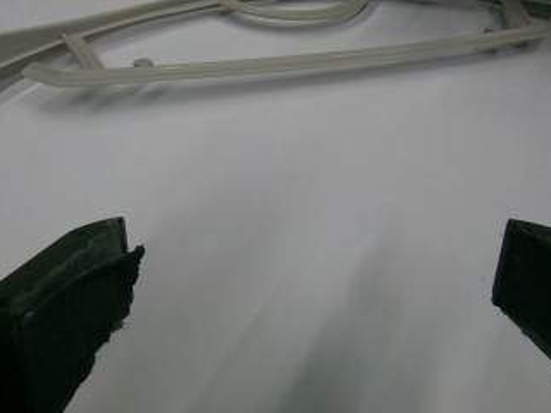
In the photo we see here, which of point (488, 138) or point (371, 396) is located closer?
point (371, 396)

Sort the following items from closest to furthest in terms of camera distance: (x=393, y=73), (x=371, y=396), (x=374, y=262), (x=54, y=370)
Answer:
(x=54, y=370), (x=371, y=396), (x=374, y=262), (x=393, y=73)

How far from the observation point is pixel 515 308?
0.084 meters

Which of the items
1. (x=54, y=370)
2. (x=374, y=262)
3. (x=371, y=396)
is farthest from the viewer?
(x=374, y=262)

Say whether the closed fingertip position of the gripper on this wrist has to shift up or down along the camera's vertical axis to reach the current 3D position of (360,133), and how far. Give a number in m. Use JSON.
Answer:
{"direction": "up", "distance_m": 0.049}

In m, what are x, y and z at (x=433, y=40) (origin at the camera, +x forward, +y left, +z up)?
(0.263, -0.112, 0.118)

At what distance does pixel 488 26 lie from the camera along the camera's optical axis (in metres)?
0.285

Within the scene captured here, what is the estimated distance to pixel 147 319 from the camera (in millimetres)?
148

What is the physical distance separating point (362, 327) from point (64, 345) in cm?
11.3

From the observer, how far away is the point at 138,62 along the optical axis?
0.242 metres

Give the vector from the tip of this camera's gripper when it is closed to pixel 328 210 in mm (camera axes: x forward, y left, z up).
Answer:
(68, -15, 5)

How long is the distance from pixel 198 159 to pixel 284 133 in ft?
0.165

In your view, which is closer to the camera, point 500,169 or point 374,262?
point 374,262

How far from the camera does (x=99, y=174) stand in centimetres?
18.9

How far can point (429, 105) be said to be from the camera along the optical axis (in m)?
0.230

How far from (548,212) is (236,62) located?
0.198 meters

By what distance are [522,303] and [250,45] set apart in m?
0.234

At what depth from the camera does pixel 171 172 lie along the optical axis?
0.191 metres

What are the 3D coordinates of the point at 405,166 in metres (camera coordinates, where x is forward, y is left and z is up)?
(0.201, -0.070, 0.022)

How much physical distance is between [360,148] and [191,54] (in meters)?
0.133

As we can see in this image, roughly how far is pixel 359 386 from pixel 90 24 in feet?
0.896

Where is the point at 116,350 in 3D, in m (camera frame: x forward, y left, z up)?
(0.141, 0.060, -0.054)

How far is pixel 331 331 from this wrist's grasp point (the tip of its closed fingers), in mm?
56

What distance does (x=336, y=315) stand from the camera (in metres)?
0.152

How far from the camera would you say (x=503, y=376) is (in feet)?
0.465

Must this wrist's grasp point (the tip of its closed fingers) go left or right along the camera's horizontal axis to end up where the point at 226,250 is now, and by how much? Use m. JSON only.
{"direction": "left", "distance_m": 0.033}
